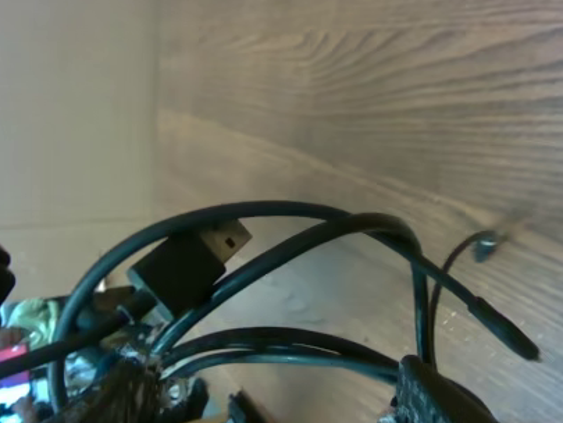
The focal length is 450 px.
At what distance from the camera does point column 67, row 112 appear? Roughly 81.0 cm.
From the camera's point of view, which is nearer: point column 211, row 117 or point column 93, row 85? The nearer one is point column 211, row 117.
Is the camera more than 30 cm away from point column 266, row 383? Yes.
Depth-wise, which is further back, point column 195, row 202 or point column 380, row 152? Farther: point column 195, row 202
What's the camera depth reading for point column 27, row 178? Roughly 80.4 cm from the viewpoint.
